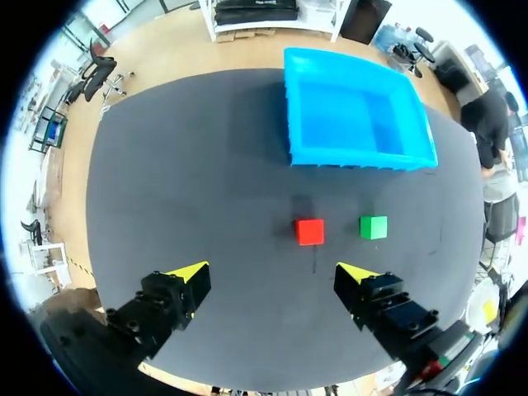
how wide the red cube at (309, 232) is?
~3.5 cm
Could you tell me how far apart the red cube at (309, 232) and the green cube at (373, 227) really are?
~8.9 cm
